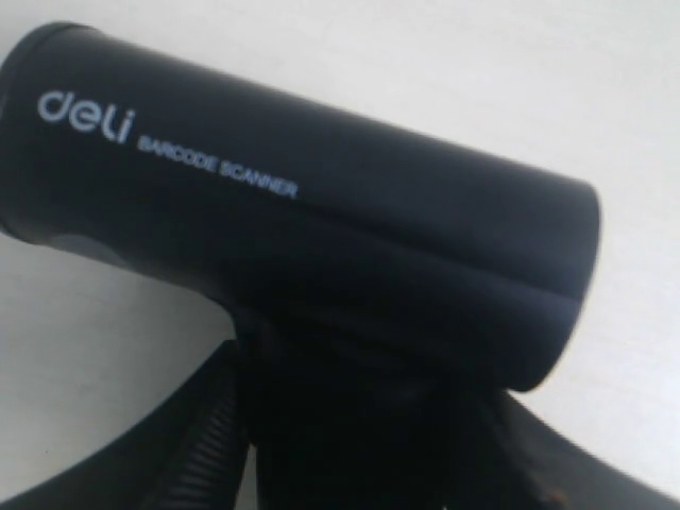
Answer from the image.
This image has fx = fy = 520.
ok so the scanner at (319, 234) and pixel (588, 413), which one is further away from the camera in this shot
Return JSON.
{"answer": "pixel (588, 413)"}

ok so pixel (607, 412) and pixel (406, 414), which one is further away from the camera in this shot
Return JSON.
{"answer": "pixel (607, 412)"}

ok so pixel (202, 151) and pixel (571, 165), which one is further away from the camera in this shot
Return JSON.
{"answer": "pixel (571, 165)"}

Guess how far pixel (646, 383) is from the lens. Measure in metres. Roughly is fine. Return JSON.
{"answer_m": 0.16}

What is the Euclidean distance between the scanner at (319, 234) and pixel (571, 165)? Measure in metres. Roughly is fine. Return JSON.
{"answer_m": 0.10}

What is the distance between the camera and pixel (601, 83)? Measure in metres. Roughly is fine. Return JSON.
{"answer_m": 0.16}

